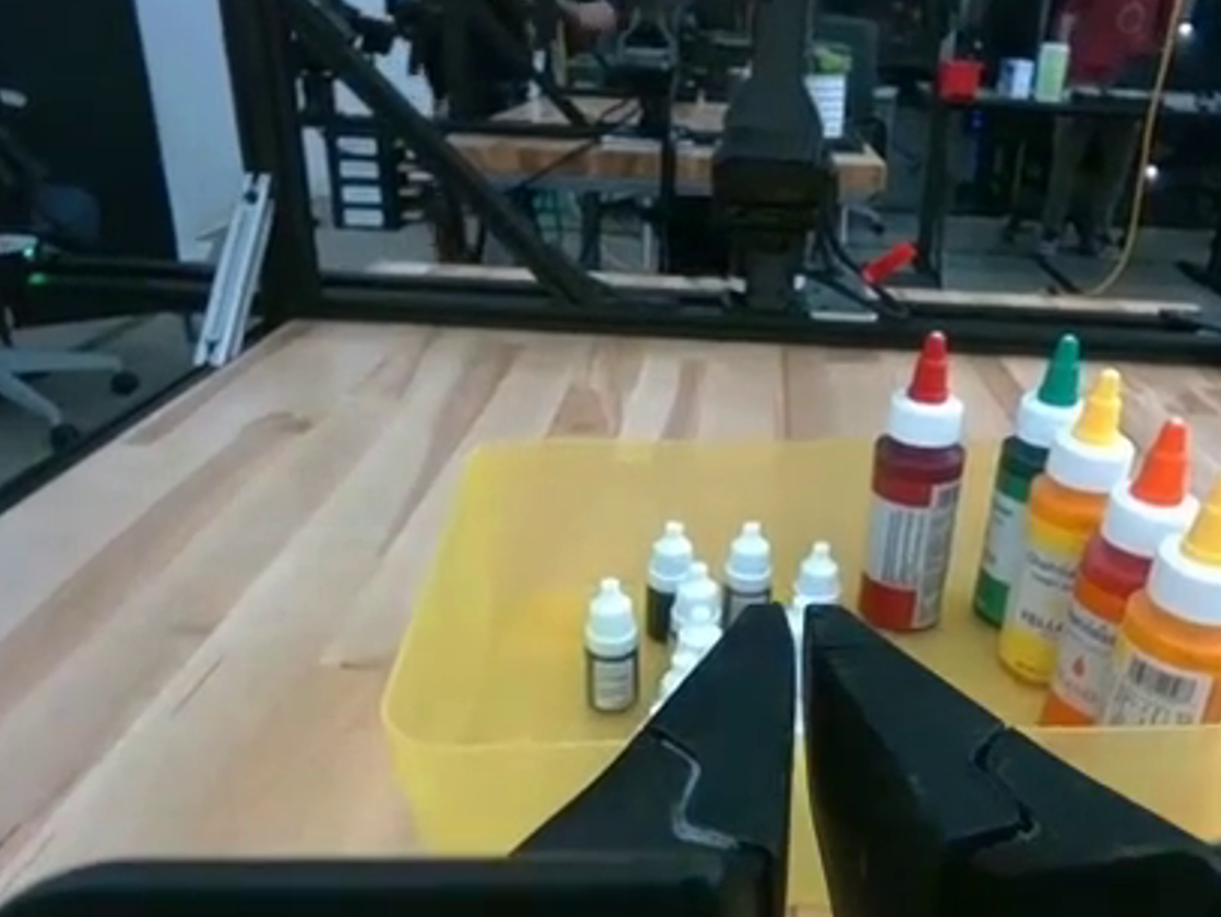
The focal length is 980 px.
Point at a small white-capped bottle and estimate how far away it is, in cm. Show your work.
Location: (608, 620)
Opposite edges: (605, 578), (616, 710)
Span in pixels = sqrt((616 - 605)^2 + (710 - 578)^2) = 132 px
True span ≈ 4.9 cm
Distance = focal length * true span / span in pixels = 980 * 4.9 / 132 = 36.4 cm
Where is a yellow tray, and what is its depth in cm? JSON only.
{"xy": [566, 500], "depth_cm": 39.9}
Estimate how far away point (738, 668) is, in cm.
8.8
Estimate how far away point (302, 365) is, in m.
0.66
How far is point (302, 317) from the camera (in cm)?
75.1
